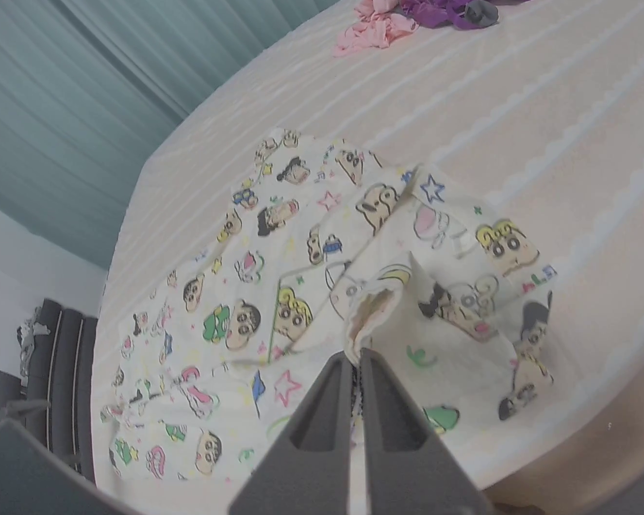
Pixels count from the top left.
Input: depth of pixel column 468, row 172
Output: 7.7 in
Input: What's the camera depth reading for pixel column 182, row 406?
Output: 9.7 in
Input: How much distance lies between pixel column 173, row 302 and pixel column 504, row 110, point to point?
Output: 19.6 in
Input: Tell me whether pixel column 155, row 233 is closer to the camera than pixel column 504, row 110. Answer yes or no.
Output: no
